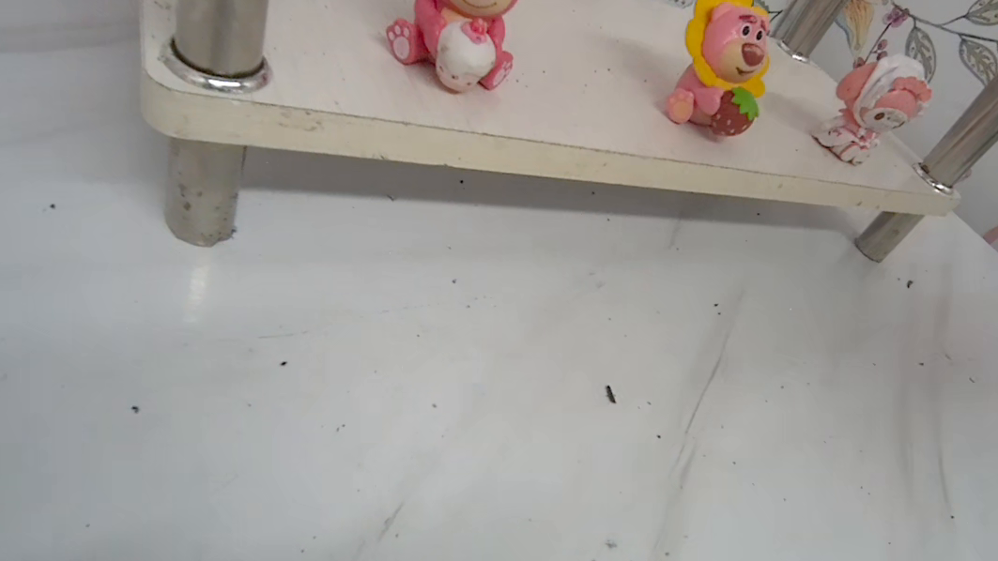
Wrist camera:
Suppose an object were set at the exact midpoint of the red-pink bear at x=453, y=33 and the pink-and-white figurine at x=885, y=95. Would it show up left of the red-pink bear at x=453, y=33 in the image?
No.
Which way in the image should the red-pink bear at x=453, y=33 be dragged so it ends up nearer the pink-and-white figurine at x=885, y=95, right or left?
Right.
